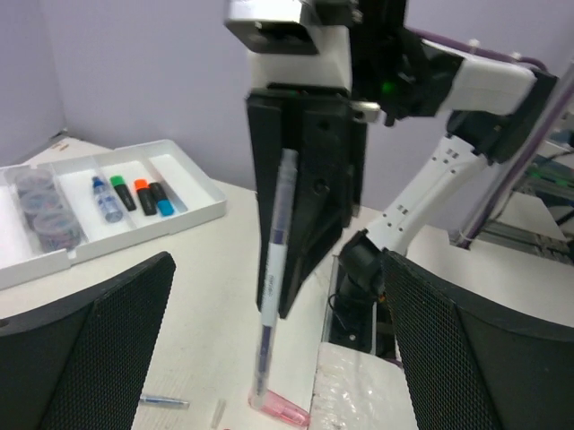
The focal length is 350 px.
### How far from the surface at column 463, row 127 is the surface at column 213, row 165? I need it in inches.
The distance is about 23.3 in.

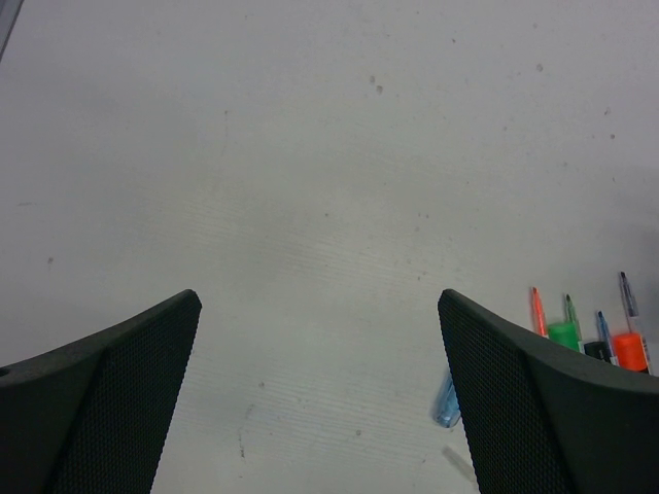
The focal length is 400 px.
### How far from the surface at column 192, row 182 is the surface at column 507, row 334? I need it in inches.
The distance is about 11.9 in.

